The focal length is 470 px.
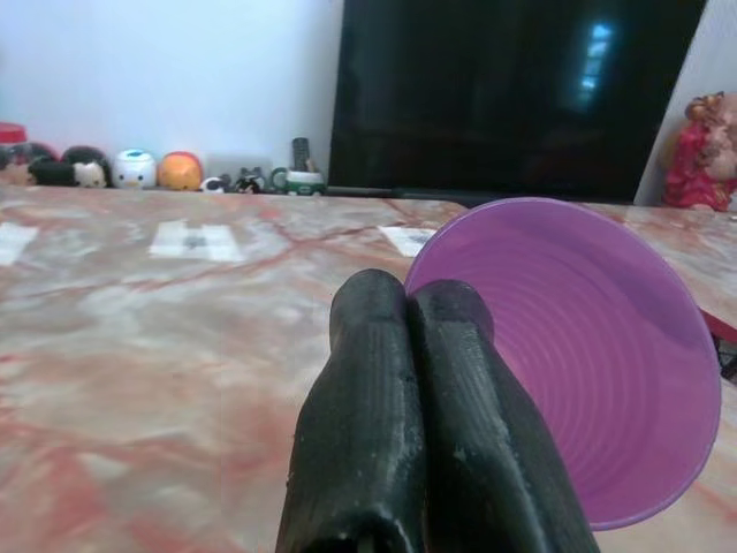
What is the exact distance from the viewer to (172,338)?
366 millimetres

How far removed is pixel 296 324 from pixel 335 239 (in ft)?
0.720

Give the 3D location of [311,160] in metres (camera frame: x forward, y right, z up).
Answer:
(1.282, -0.165, 0.310)

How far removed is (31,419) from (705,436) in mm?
324

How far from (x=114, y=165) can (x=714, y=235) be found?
4.093 ft

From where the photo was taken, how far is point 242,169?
1.252m

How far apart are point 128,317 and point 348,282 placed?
34.1 centimetres

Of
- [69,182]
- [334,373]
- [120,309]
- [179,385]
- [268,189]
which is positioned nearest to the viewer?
[334,373]

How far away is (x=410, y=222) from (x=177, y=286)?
0.372 m

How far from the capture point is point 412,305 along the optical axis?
3.73 inches

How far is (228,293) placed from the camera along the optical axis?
1.458 ft

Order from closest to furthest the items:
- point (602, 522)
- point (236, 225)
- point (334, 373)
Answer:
point (334, 373), point (602, 522), point (236, 225)

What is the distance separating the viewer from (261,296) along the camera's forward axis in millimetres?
446

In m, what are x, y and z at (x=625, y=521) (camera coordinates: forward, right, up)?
(0.104, 0.056, -0.055)

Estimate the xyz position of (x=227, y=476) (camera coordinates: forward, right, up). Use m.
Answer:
(0.257, -0.079, -0.111)

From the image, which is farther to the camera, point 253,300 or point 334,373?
point 253,300

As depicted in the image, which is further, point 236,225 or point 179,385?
point 236,225

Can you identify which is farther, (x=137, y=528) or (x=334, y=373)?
(x=137, y=528)

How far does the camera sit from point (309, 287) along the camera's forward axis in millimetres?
477

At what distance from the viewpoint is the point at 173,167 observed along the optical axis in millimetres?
1106

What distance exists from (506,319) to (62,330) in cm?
34.7

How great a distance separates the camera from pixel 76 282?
421 mm

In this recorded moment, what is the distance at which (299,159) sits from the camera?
127.0 centimetres
